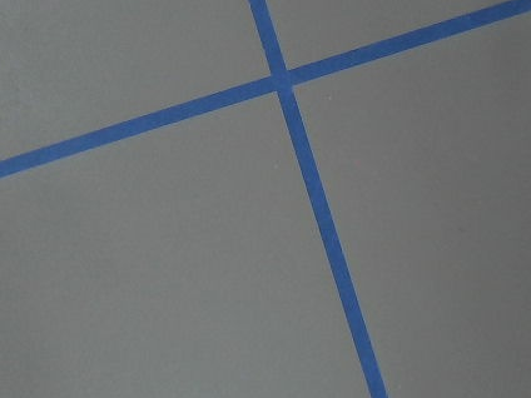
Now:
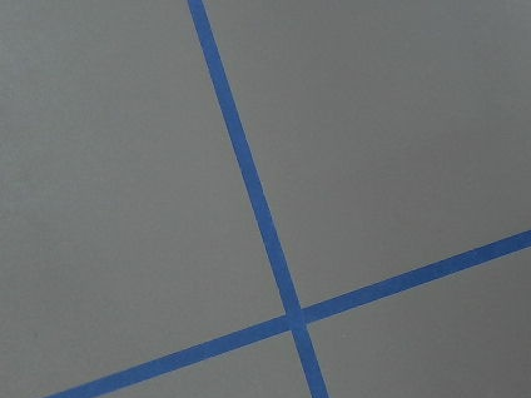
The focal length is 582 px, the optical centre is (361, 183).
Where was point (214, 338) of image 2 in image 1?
[198, 97]
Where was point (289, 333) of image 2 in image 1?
[274, 94]
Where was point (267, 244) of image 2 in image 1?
[252, 3]
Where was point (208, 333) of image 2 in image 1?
[192, 92]
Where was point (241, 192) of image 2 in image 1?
out of view
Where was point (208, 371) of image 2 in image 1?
[192, 129]
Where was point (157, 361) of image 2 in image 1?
[140, 118]
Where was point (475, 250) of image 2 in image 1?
[467, 16]
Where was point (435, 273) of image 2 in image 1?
[424, 38]
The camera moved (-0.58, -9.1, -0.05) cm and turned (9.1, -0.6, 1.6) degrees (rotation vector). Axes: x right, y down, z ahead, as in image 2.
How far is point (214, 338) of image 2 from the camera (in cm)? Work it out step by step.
In image 1: (198, 97)
Lens distortion: small
Corrected for the turn = (198, 97) rotated by (-9.1, 0.6, -1.6) degrees = (205, 195)
Parallax in y = 195 - 338 = -143 px
Pixels from centre = 195 - 183 = 12 px
Depth = (focal length · move down - pixels from centre · move ahead) / parallax = (582 · (-9.1) - 12 · (-0.05)) / (-143) = (-5296.2 - (-0.6)) / (-143) = -5295.6 / (-143) = 37.0 cm
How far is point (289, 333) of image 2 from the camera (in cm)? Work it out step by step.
In image 1: (274, 94)
Lens distortion: small
Corrected for the turn = (274, 94) rotated by (-9.1, 0.6, -1.6) degrees = (280, 190)
Parallax in y = 190 - 333 = -143 px
Pixels from centre = 190 - 183 = 7 px
Depth = (focal length · move down - pixels from centre · move ahead) / parallax = (582 · (-9.1) - 7 · (-0.05)) / (-143) = (-5296.2 - (-0.35)) / (-143) = -5295.85 / (-143) = 37.0 cm
